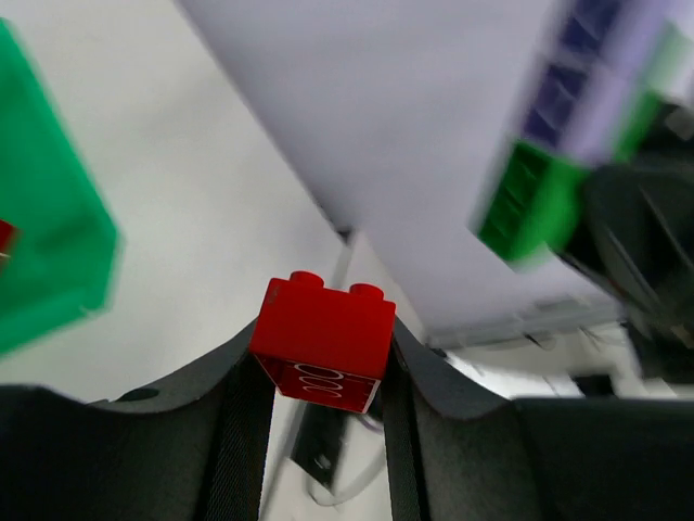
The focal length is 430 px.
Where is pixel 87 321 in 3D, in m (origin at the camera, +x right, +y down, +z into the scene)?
(-0.190, 0.043, 0.309)

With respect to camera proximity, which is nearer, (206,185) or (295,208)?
(206,185)

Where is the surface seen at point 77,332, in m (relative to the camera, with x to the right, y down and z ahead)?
(-0.192, 0.050, 0.301)

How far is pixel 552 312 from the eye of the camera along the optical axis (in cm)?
74.0

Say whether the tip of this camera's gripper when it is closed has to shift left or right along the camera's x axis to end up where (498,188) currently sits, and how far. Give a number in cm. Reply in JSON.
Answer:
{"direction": "right", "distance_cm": 7.1}

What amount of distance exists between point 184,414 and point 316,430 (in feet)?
1.50

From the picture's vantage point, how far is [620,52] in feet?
0.44

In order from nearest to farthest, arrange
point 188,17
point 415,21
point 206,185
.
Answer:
point 206,185, point 415,21, point 188,17

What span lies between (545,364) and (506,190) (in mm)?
744

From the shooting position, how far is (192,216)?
420mm

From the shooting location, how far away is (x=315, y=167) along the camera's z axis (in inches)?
25.06

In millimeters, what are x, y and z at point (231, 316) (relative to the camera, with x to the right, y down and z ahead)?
(-116, 54, 432)

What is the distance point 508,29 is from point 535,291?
1.401ft

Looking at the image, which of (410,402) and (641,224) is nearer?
(410,402)

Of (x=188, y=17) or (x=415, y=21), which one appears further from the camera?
(x=188, y=17)

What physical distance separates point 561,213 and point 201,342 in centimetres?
32.7

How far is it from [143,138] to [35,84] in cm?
15.1

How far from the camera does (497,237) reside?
0.19 meters

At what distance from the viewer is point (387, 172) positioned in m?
0.62

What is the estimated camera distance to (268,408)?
0.12 metres

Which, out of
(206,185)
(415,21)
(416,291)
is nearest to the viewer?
(206,185)

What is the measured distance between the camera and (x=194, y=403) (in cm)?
6.9

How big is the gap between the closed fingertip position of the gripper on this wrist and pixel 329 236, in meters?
0.49

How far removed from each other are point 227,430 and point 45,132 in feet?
0.84

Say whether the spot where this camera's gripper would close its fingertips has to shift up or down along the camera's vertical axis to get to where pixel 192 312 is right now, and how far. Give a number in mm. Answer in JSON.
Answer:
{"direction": "down", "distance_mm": 27}

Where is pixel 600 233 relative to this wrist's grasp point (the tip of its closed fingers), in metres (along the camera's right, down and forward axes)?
(0.104, -0.029, 0.013)

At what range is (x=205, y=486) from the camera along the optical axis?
0.225ft
